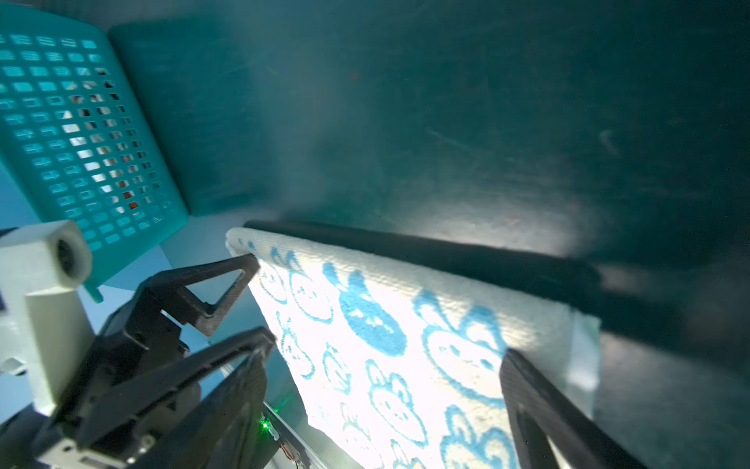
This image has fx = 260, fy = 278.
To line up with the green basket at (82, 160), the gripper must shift left.
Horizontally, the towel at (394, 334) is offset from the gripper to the right.
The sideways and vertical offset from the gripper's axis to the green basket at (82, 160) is 0.254 m left and 0.028 m up.
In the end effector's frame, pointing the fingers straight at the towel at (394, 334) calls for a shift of 0.011 m right and 0.026 m down.
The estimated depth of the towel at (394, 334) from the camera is 0.140 m.
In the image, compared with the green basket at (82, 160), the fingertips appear lower.
